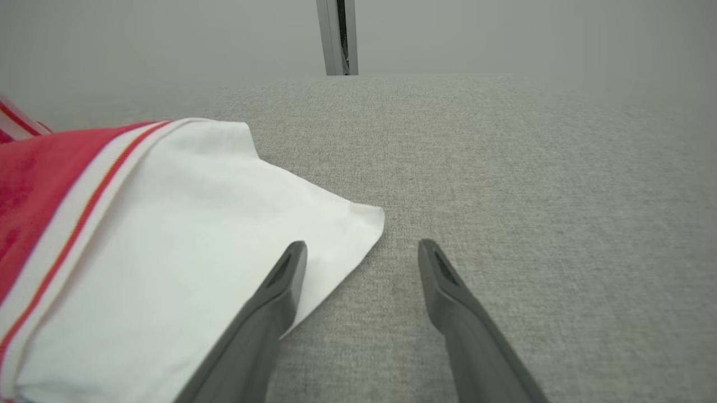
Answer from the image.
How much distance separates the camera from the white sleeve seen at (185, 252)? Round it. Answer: Approximately 11 centimeters.
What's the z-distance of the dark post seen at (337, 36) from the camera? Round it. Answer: Approximately 52 centimeters.
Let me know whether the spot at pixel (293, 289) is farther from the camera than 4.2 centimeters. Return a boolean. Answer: True
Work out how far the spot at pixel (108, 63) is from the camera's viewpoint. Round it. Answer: Approximately 56 centimeters.
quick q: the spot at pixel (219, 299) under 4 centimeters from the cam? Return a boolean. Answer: False
